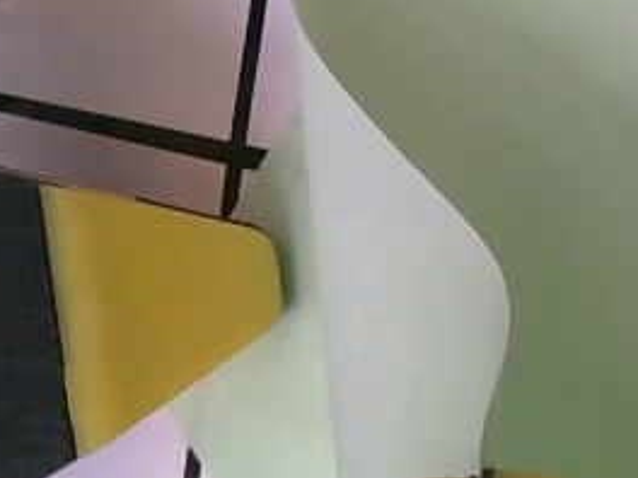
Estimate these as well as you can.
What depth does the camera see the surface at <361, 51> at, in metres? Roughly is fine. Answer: 0.14
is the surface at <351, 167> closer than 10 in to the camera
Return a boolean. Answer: true
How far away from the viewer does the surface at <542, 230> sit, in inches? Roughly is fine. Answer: 5
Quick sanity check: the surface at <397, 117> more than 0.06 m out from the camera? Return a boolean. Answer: true
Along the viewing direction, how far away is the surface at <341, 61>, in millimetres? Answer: 147
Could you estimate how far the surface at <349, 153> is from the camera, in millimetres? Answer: 145
